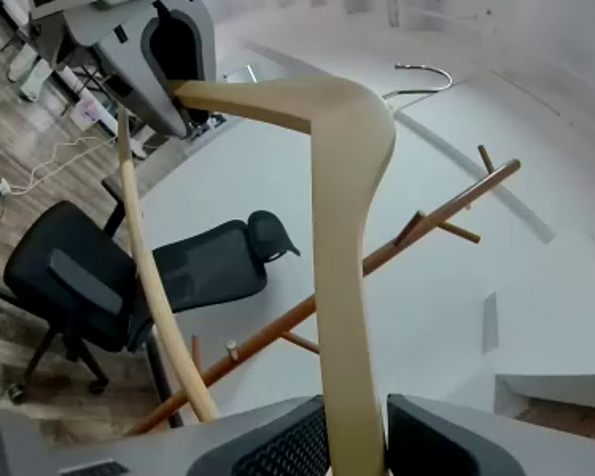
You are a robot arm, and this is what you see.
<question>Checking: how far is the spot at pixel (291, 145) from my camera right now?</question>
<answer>160.7 cm.</answer>
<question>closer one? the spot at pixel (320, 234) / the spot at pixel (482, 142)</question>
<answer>The spot at pixel (320, 234).</answer>
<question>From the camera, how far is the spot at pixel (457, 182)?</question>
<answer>103.4 cm.</answer>
